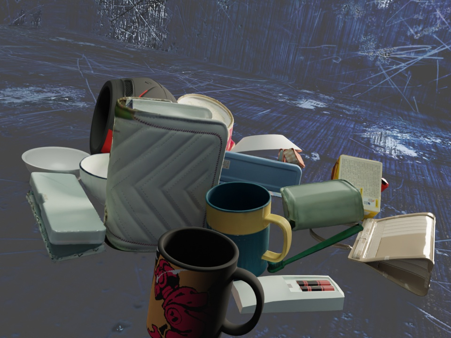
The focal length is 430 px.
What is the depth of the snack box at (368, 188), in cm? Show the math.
Opposite edges: (364, 158), (365, 218)
Physical size: about 11.4 cm
Apparent size = sqrt((365 - 364)^2 + (218 - 158)^2) = 60 px
Distance from the camera = focal length * physical size / apparent size = 430 * 11.4 / 60 = 81.7 cm
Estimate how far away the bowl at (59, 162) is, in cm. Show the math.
Opposite edges: (21, 155), (79, 164)
Physical size: about 9.9 cm
Apparent size = sqrt((79 - 21)^2 + (164 - 155)^2) = 59 px
Distance from the camera = focal length * physical size / apparent size = 430 * 9.9 / 59 = 72.2 cm
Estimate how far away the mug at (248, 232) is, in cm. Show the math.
Opposite edges: (219, 184), (276, 263)
Physical size: about 12.6 cm
Apparent size = sqrt((276 - 219)^2 + (263 - 184)^2) = 97 px
Distance from the camera = focal length * physical size / apparent size = 430 * 12.6 / 97 = 55.9 cm
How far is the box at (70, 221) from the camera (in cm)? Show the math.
Opposite edges: (49, 172), (82, 256)
Physical size: about 12.6 cm
Apparent size = sqrt((82 - 49)^2 + (256 - 172)^2) = 90 px
Distance from the camera = focal length * physical size / apparent size = 430 * 12.6 / 90 = 60.2 cm
